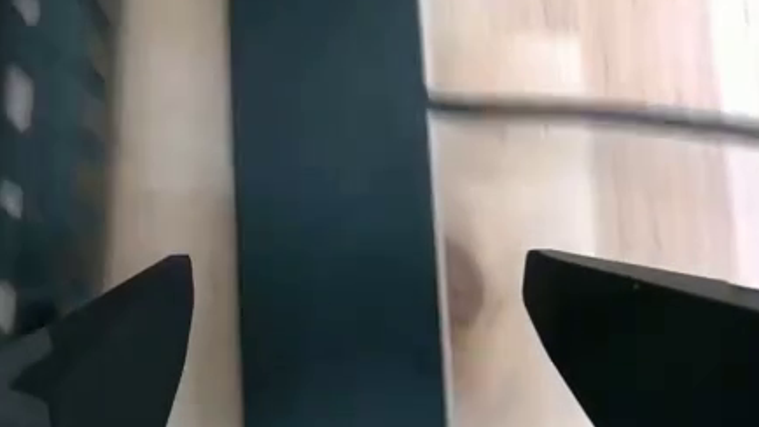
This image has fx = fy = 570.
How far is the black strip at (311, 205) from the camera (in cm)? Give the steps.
True size ≈ 4.8 cm
Edges: (237, 209), (431, 200)
Apparent size = √((431 - 237)² + (209 - 200)²) = 194 px
Distance = focal length · true size / apparent size = 570 · 4.8 / 194 = 14.1 cm
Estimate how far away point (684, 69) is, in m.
0.166
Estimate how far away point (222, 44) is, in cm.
15.2
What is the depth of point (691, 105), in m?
0.165
